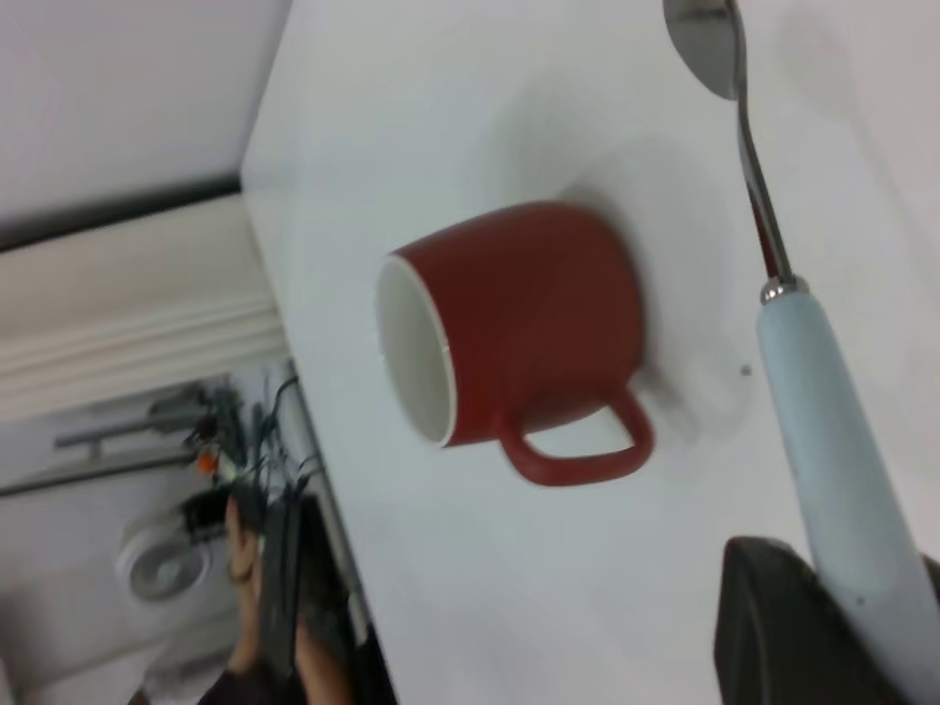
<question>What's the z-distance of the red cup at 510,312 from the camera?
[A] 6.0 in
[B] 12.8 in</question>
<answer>B</answer>
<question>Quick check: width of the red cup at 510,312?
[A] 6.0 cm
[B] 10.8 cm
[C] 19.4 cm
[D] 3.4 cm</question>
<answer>B</answer>
